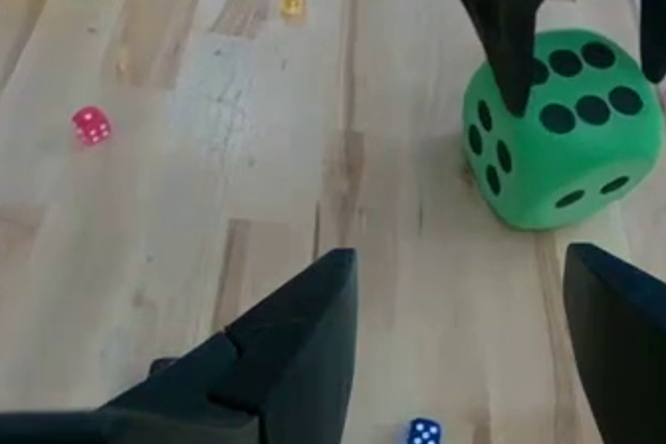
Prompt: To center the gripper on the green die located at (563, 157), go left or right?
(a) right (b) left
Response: a

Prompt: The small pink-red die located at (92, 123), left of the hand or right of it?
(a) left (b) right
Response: a

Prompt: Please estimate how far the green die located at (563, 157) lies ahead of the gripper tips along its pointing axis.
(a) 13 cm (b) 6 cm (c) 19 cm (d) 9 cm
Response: c

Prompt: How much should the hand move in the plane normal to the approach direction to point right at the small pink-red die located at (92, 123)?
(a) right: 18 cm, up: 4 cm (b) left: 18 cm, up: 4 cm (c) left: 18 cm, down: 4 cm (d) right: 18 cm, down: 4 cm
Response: c

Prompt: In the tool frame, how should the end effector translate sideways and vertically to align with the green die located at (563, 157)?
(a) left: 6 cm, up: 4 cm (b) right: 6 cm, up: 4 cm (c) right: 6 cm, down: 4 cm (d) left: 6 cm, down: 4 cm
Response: c

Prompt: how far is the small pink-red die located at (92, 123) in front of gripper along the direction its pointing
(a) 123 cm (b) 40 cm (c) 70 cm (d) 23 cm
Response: d

